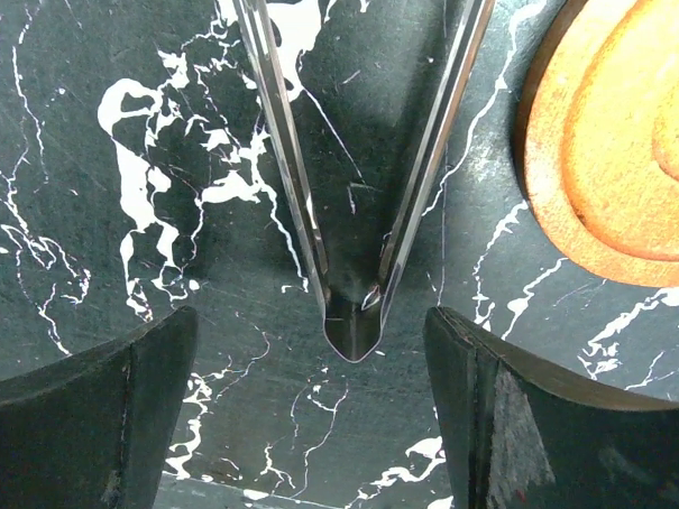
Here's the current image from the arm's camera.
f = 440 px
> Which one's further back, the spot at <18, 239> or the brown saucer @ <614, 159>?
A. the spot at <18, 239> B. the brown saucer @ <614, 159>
A
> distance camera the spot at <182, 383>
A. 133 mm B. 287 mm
A
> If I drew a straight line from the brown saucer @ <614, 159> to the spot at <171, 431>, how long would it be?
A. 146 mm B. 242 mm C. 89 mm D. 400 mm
A
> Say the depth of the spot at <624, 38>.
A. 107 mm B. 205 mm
A
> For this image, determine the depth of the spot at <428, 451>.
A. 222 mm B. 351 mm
A
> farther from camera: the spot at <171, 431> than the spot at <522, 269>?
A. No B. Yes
A
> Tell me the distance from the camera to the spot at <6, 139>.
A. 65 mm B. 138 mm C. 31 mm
B
